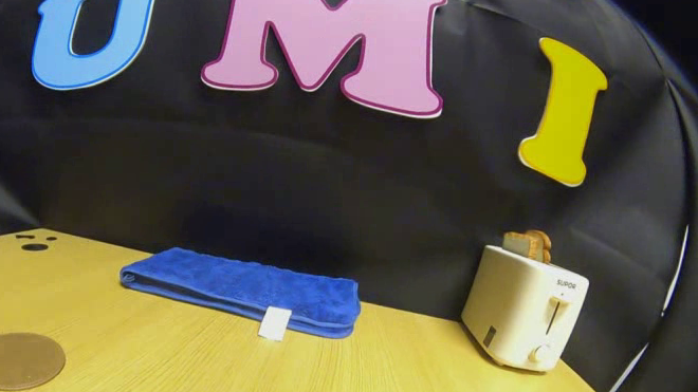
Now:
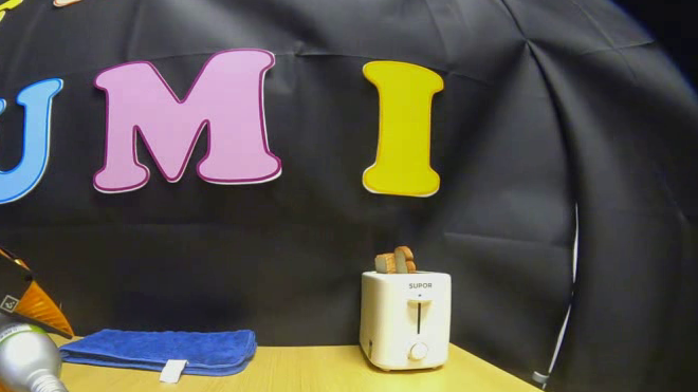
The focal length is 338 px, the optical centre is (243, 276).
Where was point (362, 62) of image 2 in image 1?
[537, 34]
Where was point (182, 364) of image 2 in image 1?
[286, 314]
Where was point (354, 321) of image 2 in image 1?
[461, 295]
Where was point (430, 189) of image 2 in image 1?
[576, 180]
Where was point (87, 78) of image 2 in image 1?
out of view
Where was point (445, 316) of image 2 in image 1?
[572, 322]
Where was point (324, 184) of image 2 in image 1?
[479, 140]
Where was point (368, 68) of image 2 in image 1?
[544, 41]
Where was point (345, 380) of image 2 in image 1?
[465, 369]
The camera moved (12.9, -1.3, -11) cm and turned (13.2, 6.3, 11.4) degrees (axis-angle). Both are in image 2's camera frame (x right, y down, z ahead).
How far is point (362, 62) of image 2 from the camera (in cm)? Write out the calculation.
In image 1: (537, 34)
Lens distortion: too large to triangulate
Depth ≈ 50.5 cm
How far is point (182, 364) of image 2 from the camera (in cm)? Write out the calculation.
In image 1: (286, 314)
Lens distortion: too large to triangulate
Depth ≈ 53.8 cm
